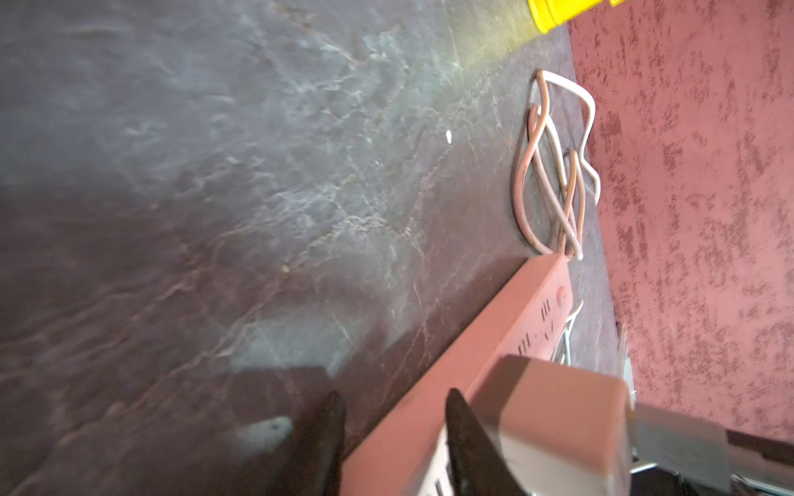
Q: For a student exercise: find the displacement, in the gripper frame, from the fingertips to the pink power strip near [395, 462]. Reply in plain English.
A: 0.0 inches right, 0.4 inches down and 0.4 inches back in the gripper frame.
